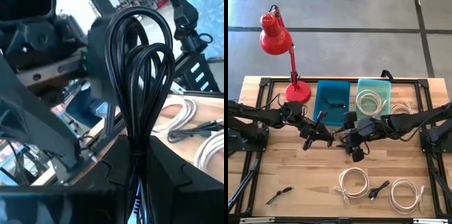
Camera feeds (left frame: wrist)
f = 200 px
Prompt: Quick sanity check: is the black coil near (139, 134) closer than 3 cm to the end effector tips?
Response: Yes.

